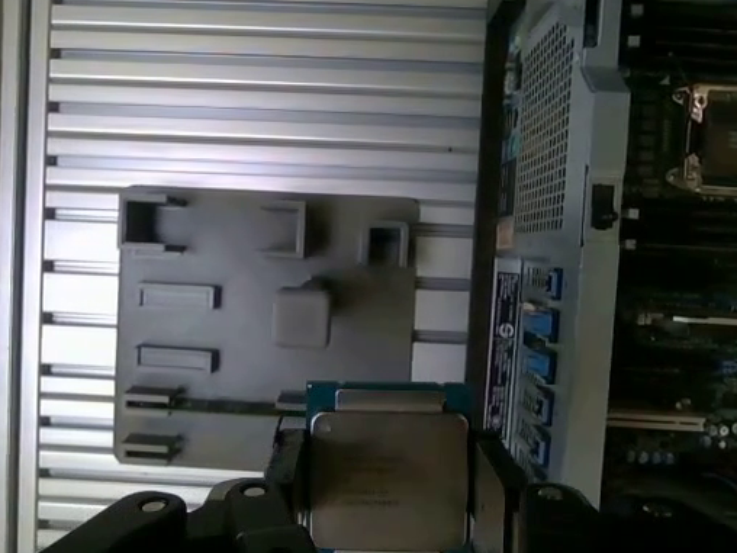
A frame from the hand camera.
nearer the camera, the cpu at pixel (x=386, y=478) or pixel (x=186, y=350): cpu at pixel (x=386, y=478)
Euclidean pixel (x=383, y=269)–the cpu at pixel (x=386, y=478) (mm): 270
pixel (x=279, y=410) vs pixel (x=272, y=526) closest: pixel (x=272, y=526)
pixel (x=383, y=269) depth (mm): 419
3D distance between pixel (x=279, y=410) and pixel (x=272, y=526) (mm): 335
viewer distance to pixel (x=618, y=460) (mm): 408
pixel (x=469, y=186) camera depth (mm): 423
